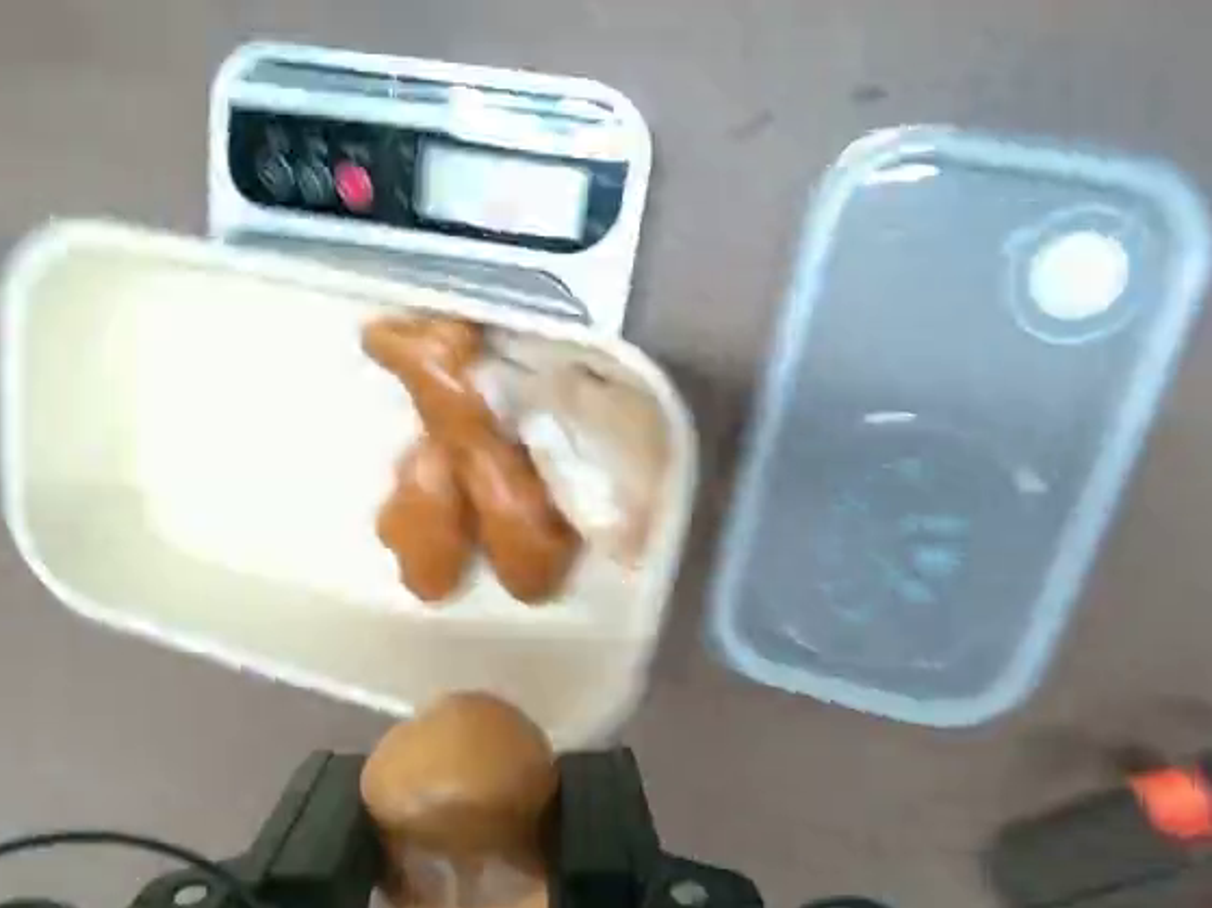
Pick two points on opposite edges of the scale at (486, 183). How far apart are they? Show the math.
Physical size ≈ 14.9 cm
Edges: (211, 114), (641, 216)
Size in pixels = √((641 − 211)² + (216 − 114)²) = 442 px
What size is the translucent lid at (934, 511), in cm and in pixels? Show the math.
Physical size ≈ 19.3 cm
Edges: (880, 714), (1035, 143)
Size in pixels = √((1035 − 880)² + (714 − 143)²) = 592 px
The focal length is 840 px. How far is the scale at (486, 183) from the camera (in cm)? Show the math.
Depth = focal length × physical size / size in pixels = 840 × 14.9 / 442 = 28.3 cm
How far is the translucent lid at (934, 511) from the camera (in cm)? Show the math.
Depth = focal length × physical size / size in pixels = 840 × 19.3 / 592 = 27.4 cm
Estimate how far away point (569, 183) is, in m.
0.26
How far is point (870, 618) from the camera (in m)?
0.30
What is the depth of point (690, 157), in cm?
26.8
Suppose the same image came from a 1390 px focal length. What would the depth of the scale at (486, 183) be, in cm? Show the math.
Depth = focal length × physical size / size in pixels = 1390 × 14.9 / 442 = 46.9 cm
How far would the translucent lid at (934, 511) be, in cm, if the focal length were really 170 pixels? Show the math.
Depth = focal length × physical size / size in pixels = 170 × 19.3 / 592 = 5.5 cm
